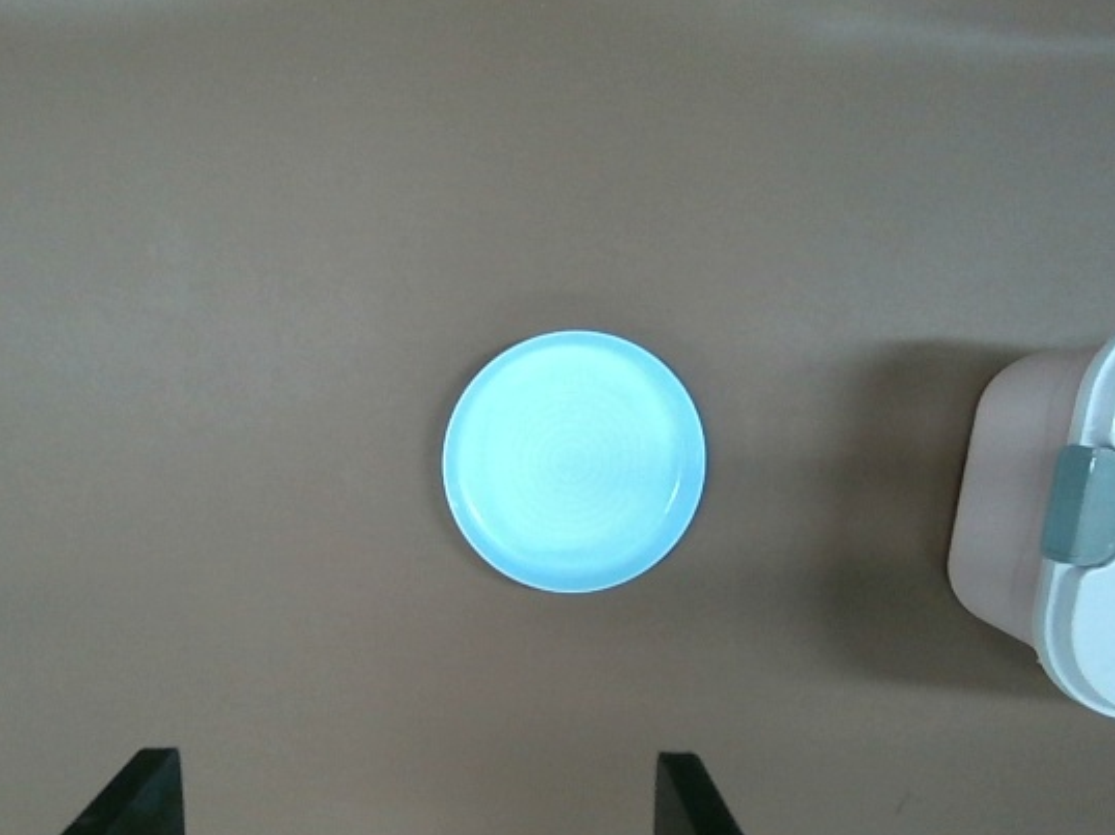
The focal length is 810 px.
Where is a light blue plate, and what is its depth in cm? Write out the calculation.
Position in the image: (575, 442)
Edge pixels: (444, 462), (705, 462)
Apparent span = 705 - 444 = 261 px
Physical span ≈ 18.6 cm
Depth = focal length · physical span / apparent span = 810 · 18.6 / 261 = 57.7 cm
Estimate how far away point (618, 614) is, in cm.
60.1
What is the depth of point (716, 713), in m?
0.611
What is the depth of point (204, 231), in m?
0.563
